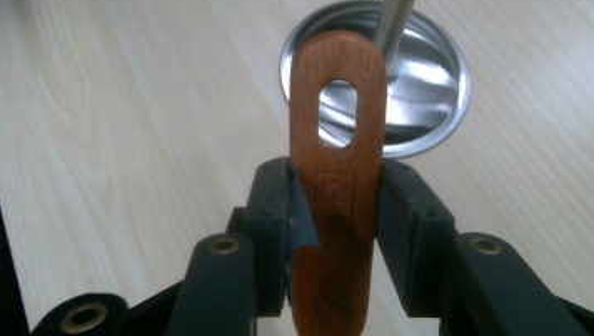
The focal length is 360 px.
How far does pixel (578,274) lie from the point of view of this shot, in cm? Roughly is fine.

Roughly 23 centimeters

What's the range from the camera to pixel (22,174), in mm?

Roughly 245 millimeters

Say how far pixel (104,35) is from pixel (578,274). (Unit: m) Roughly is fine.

Roughly 0.38 meters

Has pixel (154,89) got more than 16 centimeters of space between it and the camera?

Yep

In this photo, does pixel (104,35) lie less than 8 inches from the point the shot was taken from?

Nope

